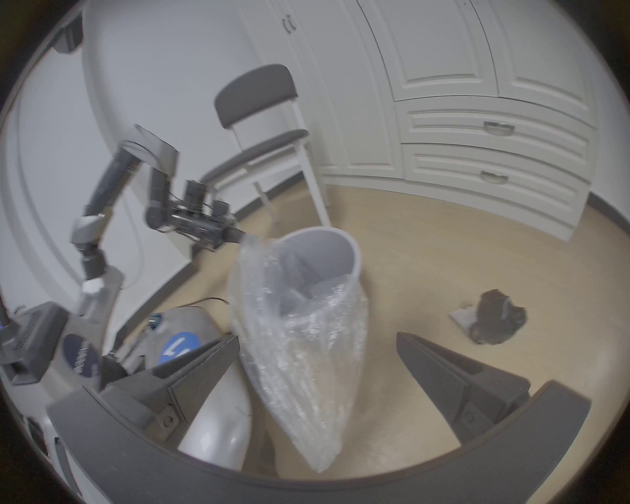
Query: Which is farther from the spot the photo was taken from, the spot at pixel <355, 128> or the spot at pixel <245, 220>?
a. the spot at pixel <245, 220>
b. the spot at pixel <355, 128>
Result: a
Query: How far are the spot at pixel <161, 263> and the spot at pixel <355, 128> from each other?
a. 654 mm
b. 1322 mm
Result: b
Query: Estimate how far from the lens the spot at pixel <466, 214> is.
a. 543 mm
b. 1173 mm
Result: a
Query: Tell me whether the spot at pixel <169, 326> is closer to the camera than the spot at pixel <248, 178>.
a. No
b. Yes
Result: b
